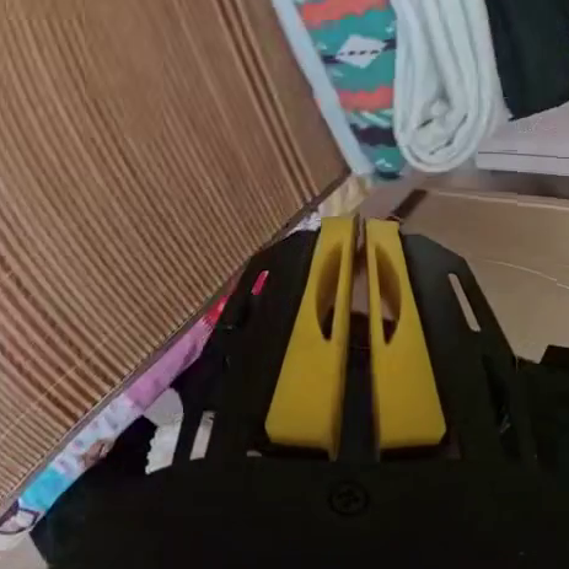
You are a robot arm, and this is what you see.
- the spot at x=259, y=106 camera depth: 37.8 cm
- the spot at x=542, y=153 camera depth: 172.8 cm
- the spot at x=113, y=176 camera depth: 30.1 cm
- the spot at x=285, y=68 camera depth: 37.8 cm
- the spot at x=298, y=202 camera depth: 45.5 cm
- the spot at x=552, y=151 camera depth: 167.3 cm
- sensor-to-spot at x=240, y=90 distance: 35.6 cm
